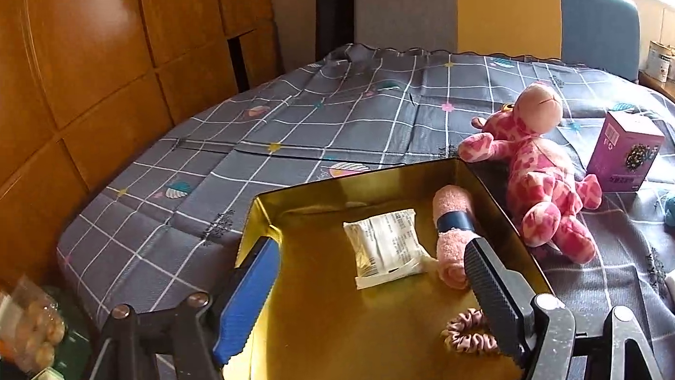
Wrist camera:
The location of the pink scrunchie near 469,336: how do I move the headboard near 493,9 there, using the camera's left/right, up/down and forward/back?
left by 330 millimetres, down by 665 millimetres, back by 629 millimetres

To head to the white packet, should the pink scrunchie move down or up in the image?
up

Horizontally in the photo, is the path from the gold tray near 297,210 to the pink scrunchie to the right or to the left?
right

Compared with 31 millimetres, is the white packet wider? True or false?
true

